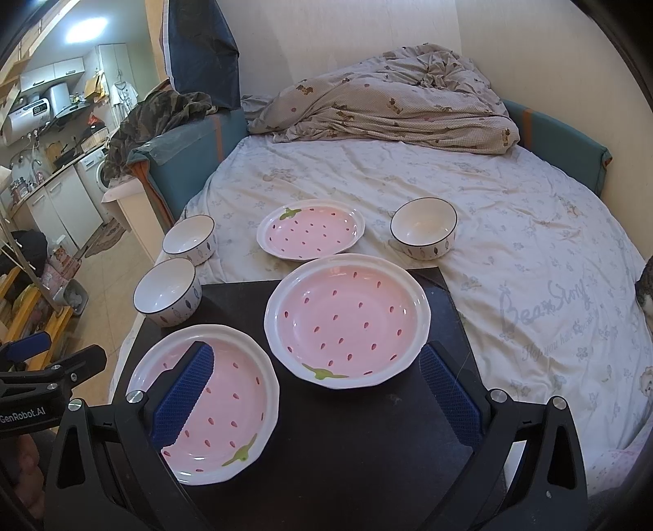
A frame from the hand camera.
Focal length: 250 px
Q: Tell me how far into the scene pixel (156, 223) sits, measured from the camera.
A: 81.6 centimetres
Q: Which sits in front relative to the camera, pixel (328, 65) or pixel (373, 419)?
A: pixel (373, 419)
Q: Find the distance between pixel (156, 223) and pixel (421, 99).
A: 116.1 centimetres
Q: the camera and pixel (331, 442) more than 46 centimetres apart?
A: no
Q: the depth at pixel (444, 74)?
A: 93.3 centimetres
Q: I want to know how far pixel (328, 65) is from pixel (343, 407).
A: 169.7 centimetres
